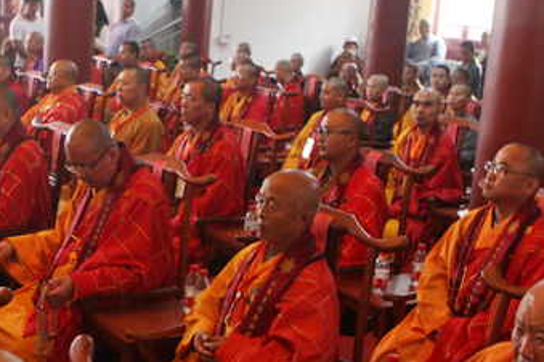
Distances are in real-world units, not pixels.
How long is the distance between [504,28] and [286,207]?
2442 mm

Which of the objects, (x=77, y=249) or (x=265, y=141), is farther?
(x=265, y=141)

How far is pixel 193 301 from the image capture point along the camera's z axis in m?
3.58

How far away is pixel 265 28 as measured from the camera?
15087 millimetres

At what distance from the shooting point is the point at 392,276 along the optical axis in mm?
4351

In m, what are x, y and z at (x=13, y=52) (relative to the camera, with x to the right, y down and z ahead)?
(-3.00, -1.49, 10.24)

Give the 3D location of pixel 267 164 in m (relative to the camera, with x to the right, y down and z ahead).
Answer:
(-0.05, -0.13, 7.03)

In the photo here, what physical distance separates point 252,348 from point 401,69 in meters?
8.17

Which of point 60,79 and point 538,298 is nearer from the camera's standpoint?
point 538,298

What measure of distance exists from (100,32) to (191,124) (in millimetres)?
7733

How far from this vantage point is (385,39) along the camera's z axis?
10.3 meters

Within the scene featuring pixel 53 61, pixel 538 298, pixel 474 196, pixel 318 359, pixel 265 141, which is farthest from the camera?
pixel 53 61

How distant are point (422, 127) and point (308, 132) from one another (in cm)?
84

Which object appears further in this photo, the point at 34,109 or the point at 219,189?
the point at 34,109

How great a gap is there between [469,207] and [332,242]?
296 cm

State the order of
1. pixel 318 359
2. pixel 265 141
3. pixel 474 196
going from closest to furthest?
1. pixel 318 359
2. pixel 474 196
3. pixel 265 141

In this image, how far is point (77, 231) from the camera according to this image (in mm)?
3884

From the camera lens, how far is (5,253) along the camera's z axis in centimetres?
392

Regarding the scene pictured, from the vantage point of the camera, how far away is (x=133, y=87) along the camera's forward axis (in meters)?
6.40

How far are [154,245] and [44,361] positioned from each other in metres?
0.67

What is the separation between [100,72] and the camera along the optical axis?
9.86 m

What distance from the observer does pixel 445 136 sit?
6.57 metres

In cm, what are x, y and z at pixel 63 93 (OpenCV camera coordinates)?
(-174, -73, 738)
